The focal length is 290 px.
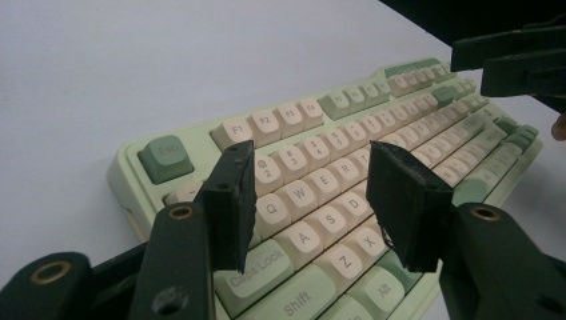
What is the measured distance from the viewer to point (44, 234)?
12.8 centimetres

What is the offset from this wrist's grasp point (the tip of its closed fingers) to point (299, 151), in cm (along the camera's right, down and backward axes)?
(-0.1, -0.7, -4.8)

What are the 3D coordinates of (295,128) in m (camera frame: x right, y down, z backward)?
(0.008, -0.019, -0.175)

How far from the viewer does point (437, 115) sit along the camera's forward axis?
246mm

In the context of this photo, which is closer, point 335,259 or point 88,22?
point 335,259

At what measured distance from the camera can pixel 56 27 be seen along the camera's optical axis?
0.228 metres

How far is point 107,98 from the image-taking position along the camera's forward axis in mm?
193

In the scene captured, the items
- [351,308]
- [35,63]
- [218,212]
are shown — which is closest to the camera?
[218,212]

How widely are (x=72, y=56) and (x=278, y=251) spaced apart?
0.210 metres

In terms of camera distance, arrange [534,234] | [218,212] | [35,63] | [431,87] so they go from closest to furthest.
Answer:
[218,212] → [35,63] → [534,234] → [431,87]

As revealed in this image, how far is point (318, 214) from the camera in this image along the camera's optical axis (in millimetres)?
141

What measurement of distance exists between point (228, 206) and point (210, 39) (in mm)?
254

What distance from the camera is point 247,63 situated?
0.274m

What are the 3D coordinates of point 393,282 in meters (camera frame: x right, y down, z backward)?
(0.049, 0.055, -0.130)

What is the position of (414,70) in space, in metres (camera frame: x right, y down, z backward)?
(0.136, -0.094, -0.299)

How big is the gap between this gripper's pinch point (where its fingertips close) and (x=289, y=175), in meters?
0.039

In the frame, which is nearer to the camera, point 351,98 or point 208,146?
point 208,146

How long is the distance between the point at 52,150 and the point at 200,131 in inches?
3.23

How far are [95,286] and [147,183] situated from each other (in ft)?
0.236

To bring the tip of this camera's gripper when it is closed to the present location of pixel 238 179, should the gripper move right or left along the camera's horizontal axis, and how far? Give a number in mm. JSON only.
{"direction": "left", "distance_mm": 22}

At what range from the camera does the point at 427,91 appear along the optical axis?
277mm

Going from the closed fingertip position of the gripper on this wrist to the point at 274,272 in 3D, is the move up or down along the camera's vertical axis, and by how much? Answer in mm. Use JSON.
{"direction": "down", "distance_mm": 43}

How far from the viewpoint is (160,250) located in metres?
0.059

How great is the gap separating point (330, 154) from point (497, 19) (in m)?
0.616

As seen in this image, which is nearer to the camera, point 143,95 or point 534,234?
point 143,95

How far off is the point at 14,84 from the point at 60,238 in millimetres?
117

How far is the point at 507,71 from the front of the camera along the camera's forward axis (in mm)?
167
